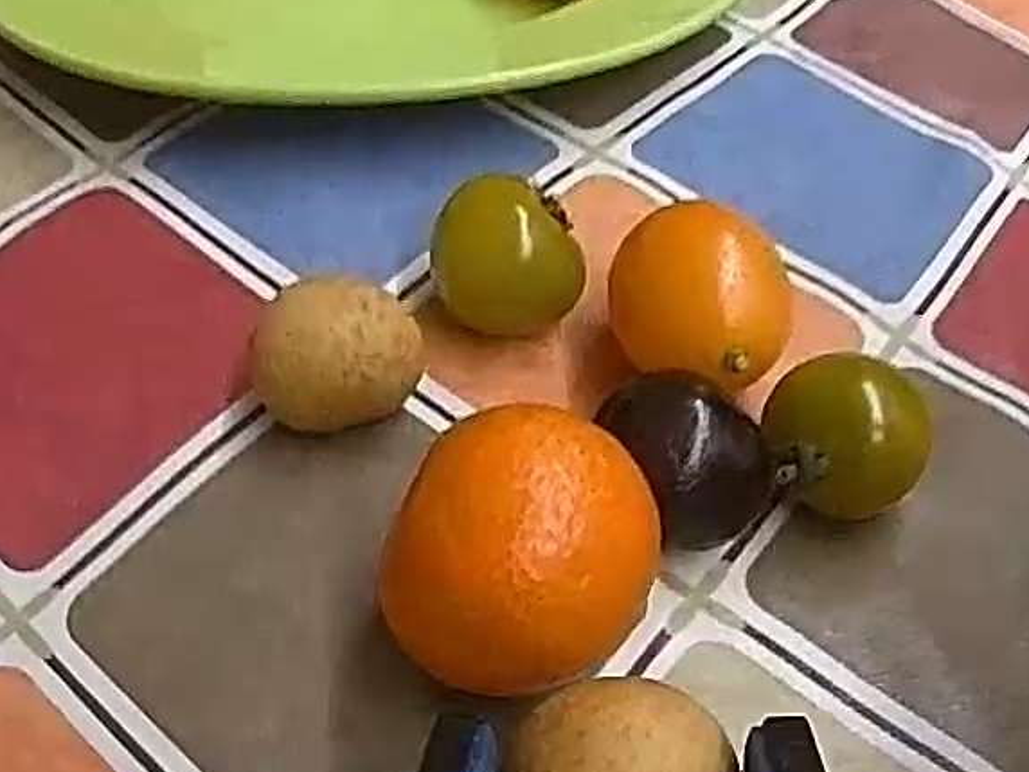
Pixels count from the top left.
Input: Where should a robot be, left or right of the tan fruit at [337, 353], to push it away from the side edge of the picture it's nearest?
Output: left
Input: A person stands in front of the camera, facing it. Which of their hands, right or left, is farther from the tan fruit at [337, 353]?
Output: left
